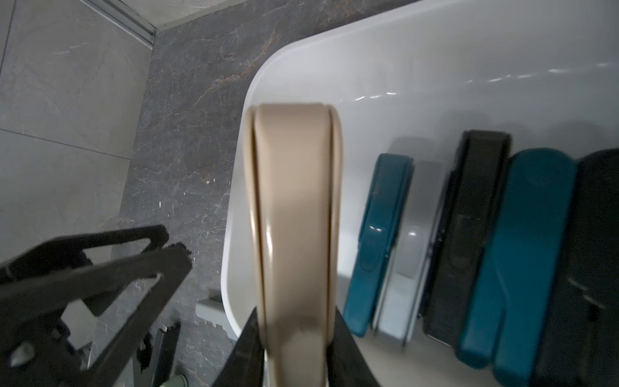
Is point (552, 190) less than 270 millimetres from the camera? yep
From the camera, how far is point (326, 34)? 170 millimetres
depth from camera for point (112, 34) 469 millimetres
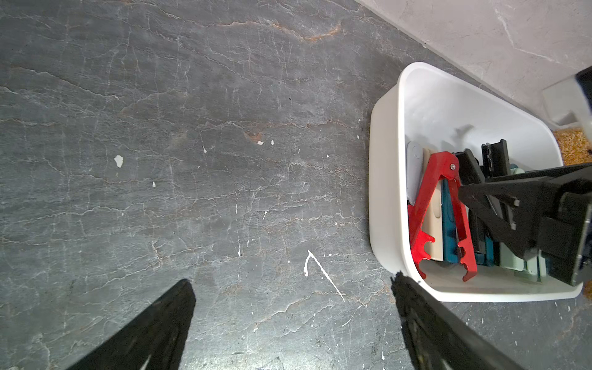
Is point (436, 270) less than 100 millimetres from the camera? nope
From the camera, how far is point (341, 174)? 266 millimetres
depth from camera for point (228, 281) 199 millimetres
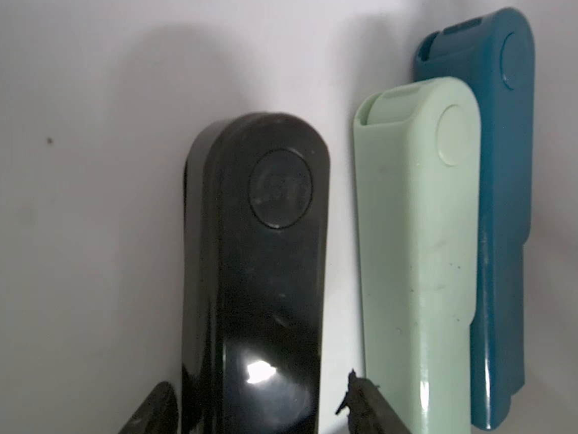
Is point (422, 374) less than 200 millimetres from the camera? yep
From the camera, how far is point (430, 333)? 108 millimetres
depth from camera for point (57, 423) 79 millimetres
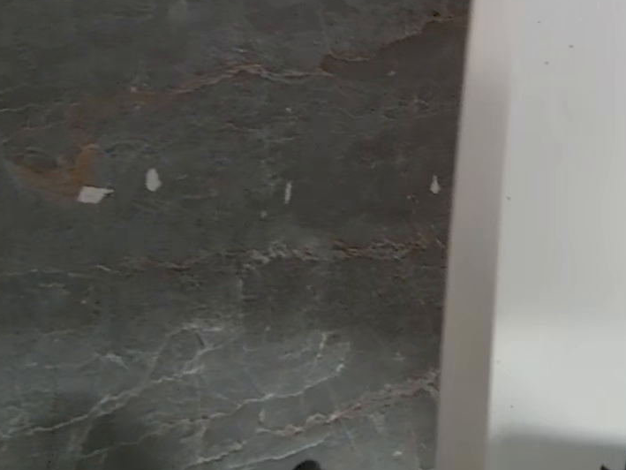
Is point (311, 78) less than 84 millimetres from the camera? nope
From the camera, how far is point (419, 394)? 160 millimetres
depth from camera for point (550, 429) 154 millimetres
